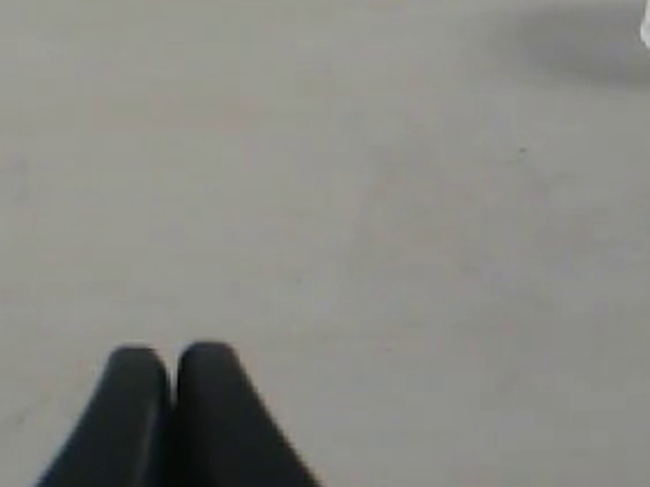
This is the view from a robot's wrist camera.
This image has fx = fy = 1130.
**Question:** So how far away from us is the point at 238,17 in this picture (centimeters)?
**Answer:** About 51.8 centimeters.

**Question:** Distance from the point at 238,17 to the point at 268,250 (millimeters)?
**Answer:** About 164 millimeters.

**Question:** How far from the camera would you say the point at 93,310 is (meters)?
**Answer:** About 0.367 meters.

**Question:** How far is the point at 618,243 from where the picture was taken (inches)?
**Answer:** About 16.1 inches.

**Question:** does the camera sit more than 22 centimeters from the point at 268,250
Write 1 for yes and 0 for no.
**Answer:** 1

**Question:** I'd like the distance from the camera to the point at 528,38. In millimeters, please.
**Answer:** About 515 millimeters.

